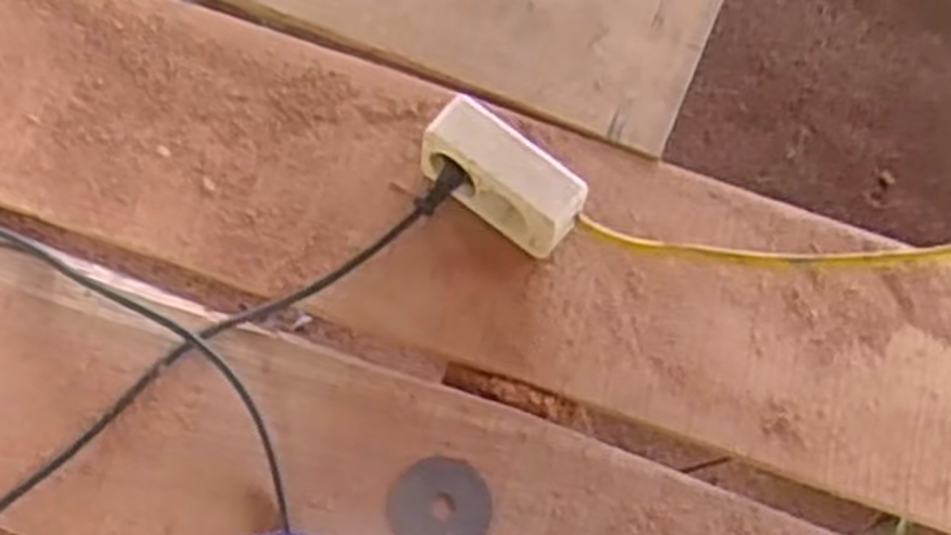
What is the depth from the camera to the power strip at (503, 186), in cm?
67.8
